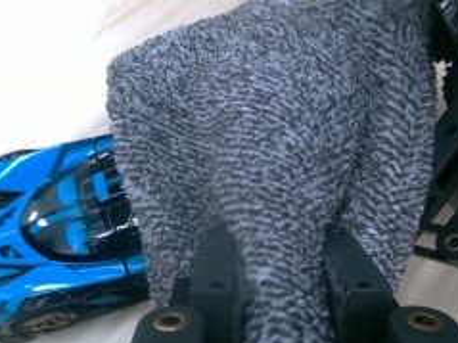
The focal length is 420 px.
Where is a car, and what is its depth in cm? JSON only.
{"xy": [45, 257], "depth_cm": 14.2}
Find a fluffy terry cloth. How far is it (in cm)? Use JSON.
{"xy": [273, 100], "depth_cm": 9.5}
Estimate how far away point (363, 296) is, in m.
0.070
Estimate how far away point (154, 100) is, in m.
0.111
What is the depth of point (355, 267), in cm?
7.6
